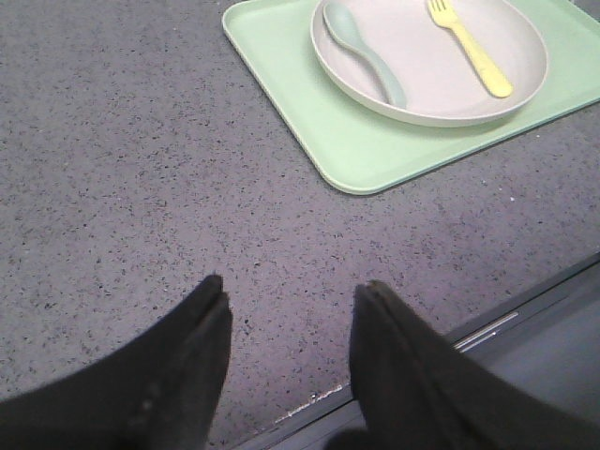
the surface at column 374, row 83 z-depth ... 42.9 cm.
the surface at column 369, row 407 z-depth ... 10.6 cm.
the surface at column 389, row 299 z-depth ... 10.4 cm.
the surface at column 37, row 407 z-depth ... 6.3 cm.
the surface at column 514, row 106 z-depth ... 39.3 cm.
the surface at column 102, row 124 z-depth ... 38.9 cm.
